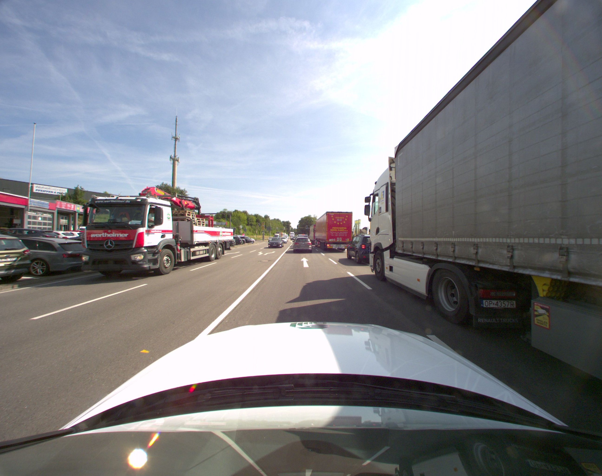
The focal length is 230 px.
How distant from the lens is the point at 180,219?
10.6 meters

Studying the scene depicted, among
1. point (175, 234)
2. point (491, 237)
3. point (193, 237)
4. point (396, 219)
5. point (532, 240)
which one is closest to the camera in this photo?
point (532, 240)

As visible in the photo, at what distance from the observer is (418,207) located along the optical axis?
496cm

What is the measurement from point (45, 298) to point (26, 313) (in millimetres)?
1403

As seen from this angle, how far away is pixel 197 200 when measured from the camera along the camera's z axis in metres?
15.7

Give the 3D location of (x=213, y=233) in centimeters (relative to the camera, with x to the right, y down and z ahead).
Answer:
(-581, -19, 1428)

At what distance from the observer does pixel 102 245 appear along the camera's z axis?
8.78 m

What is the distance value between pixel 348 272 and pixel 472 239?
6187 mm

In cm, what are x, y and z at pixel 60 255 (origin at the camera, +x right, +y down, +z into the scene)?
(-985, 76, 907)

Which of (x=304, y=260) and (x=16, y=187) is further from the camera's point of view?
(x=16, y=187)

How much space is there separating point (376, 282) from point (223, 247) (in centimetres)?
1240

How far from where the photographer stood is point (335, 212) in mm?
22111

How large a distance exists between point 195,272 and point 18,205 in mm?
25961

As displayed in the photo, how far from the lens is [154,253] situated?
8921 mm

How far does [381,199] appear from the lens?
749 cm

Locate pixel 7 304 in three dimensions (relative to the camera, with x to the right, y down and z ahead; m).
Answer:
(-7.08, 1.60, 5.36)

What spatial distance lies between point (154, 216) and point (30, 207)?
2404cm

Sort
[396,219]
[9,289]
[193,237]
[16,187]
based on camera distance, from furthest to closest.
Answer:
[16,187]
[193,237]
[9,289]
[396,219]

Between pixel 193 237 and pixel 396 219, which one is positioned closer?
pixel 396 219

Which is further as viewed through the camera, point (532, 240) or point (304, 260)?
point (304, 260)

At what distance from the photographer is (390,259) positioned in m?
6.73

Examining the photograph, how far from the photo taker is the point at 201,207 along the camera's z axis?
1595 centimetres

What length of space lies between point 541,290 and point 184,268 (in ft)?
40.1
